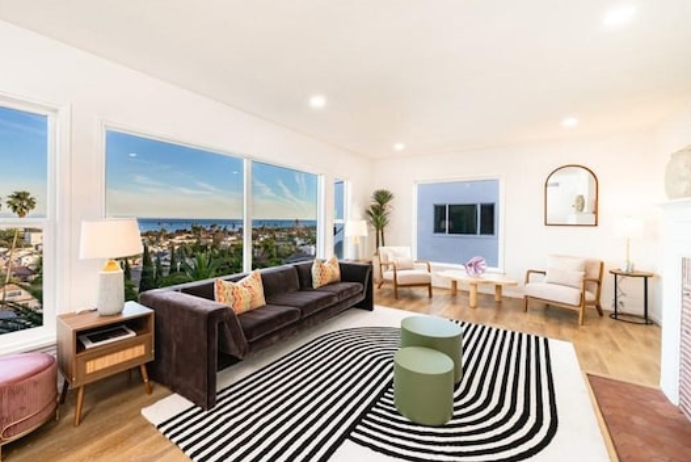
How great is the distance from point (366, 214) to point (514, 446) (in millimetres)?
5040

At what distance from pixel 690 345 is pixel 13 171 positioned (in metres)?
5.03

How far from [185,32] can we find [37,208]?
176 centimetres

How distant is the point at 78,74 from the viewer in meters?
2.26

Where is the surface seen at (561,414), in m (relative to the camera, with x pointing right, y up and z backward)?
(1.48, -1.26, -2.22)

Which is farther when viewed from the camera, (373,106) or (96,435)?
(373,106)

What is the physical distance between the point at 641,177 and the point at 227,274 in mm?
5918

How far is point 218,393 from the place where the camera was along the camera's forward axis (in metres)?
2.28

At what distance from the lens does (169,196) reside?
314 centimetres

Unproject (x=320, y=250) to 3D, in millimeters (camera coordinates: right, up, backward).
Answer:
(-470, -328, -5341)

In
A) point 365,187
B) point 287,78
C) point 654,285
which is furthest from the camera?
point 365,187

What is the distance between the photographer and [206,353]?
2060mm

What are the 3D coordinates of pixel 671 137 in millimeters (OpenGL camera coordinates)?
(3950, 1152, -3899)

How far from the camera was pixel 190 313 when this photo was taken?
213 centimetres

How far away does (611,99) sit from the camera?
11.2ft

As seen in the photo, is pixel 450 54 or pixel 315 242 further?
pixel 315 242

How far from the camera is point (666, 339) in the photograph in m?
2.60

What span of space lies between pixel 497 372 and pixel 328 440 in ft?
5.59

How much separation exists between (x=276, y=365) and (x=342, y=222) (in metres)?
3.65

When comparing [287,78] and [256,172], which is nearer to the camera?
[287,78]

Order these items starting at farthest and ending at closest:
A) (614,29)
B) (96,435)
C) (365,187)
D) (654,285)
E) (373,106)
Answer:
1. (365,187)
2. (654,285)
3. (373,106)
4. (614,29)
5. (96,435)

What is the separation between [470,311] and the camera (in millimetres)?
4591

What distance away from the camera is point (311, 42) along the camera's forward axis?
223 centimetres
